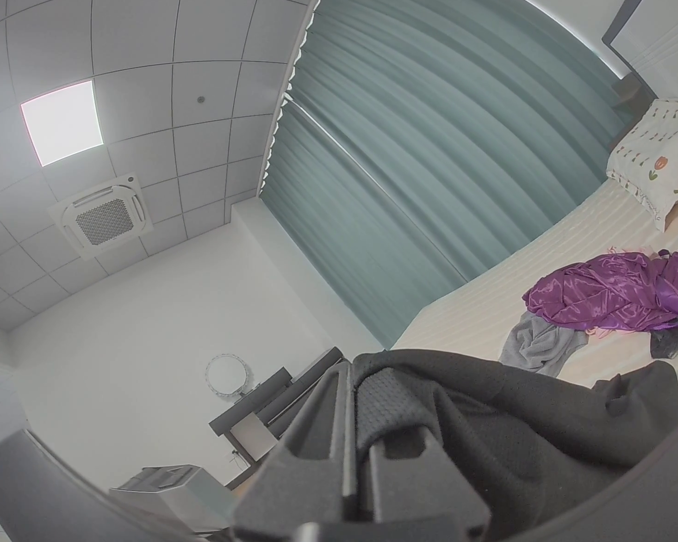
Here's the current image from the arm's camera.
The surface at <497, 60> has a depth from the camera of 3 ft.
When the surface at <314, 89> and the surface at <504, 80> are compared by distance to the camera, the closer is the surface at <504, 80>.
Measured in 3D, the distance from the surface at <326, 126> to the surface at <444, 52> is 4 ft.
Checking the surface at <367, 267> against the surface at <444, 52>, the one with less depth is the surface at <444, 52>.
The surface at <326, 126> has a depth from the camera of 7 ft.
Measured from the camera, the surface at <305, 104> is 7 ft away.
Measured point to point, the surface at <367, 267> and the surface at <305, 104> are 6 ft apart.
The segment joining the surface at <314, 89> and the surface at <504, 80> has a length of 5 ft.
